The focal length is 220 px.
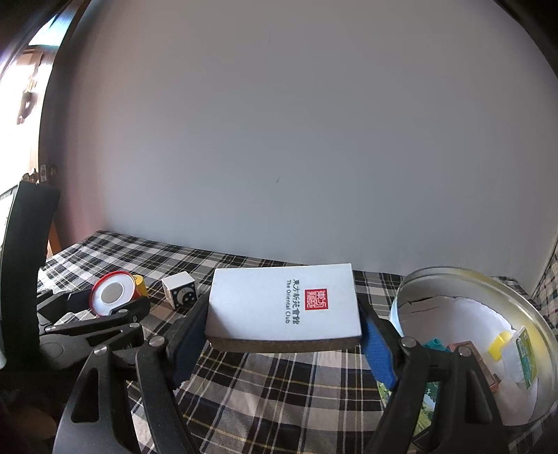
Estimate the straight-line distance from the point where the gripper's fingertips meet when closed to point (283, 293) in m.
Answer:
0.03

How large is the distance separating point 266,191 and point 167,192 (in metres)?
0.21

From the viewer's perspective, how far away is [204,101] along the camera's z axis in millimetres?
307

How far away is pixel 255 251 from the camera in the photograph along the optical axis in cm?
38.6

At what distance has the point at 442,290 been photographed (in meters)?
0.25

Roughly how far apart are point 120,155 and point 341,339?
0.56m

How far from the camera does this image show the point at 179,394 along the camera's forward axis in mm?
134

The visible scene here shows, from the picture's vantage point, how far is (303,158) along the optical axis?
31.6cm

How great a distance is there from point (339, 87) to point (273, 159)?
16.1cm

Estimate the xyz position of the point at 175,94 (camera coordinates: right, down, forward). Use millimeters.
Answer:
(-207, -285, 308)

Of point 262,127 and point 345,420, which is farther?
point 262,127

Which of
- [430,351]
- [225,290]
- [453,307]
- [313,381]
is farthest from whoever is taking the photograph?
[453,307]

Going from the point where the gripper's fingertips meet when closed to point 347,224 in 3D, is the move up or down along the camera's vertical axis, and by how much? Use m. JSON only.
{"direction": "up", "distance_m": 0.062}

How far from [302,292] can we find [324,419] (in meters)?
0.12

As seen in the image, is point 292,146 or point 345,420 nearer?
point 345,420

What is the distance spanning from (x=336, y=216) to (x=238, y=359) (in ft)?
0.84

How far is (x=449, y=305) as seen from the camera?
0.778 ft

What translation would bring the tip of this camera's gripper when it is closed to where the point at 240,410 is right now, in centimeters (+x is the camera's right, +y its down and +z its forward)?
(-3.4, 10.1, 0.2)

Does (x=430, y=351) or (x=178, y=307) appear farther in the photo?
(x=178, y=307)

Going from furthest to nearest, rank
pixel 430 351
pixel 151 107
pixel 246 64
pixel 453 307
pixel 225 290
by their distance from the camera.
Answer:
pixel 151 107, pixel 246 64, pixel 453 307, pixel 225 290, pixel 430 351

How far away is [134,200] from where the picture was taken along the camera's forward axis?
406 millimetres

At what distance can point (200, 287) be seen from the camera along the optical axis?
28.8cm

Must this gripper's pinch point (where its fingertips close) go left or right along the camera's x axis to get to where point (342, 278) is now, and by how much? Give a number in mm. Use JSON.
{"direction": "right", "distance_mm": 30}

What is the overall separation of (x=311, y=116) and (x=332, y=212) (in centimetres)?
15.8

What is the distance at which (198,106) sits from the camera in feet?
1.02

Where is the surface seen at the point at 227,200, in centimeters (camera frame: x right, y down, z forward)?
(-9.4, -7.1, 36.4)

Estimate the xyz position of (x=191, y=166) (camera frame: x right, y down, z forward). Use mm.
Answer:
(-165, -137, 354)
